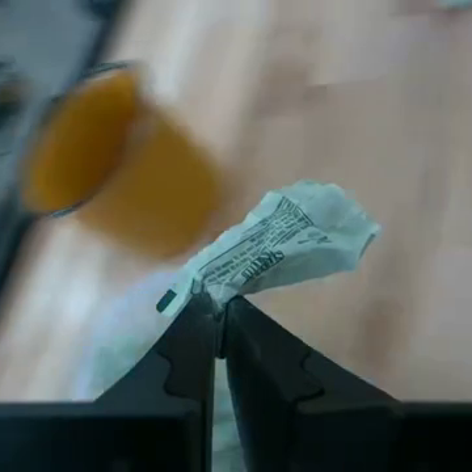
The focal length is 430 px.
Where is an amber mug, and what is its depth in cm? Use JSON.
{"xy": [119, 172], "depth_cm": 23.1}
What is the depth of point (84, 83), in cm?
28.7
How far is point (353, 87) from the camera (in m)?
0.269
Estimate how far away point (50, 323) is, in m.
0.360
